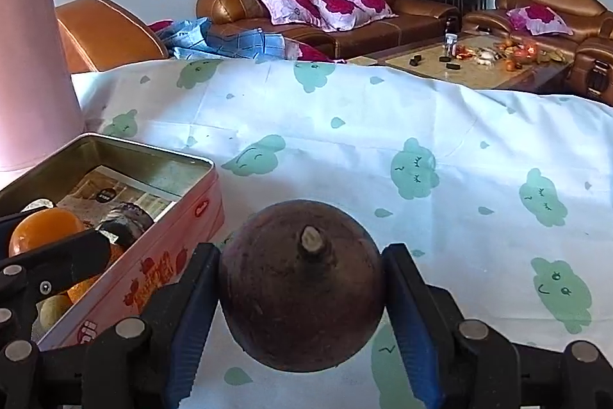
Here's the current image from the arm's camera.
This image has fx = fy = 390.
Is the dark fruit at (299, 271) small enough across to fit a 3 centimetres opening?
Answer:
no
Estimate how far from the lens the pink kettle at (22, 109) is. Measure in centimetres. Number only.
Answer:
32.3
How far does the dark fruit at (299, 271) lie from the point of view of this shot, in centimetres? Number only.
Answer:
9.4
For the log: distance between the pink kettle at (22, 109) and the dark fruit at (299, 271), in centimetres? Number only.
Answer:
36.7
